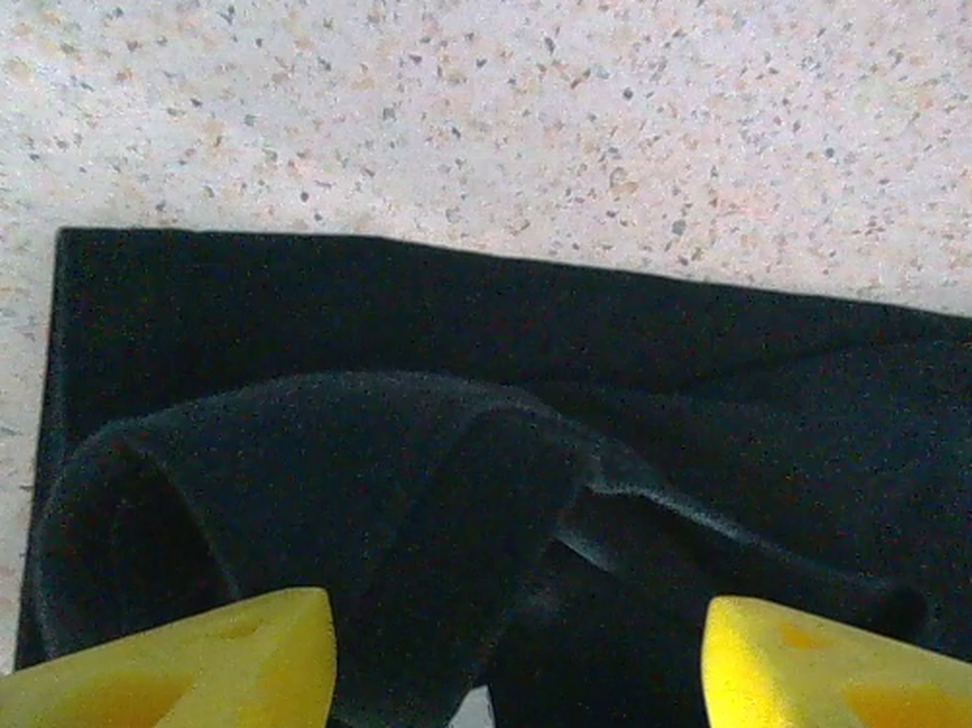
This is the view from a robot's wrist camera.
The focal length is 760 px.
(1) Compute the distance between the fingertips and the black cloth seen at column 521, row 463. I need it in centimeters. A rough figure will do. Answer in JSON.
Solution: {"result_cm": 4}
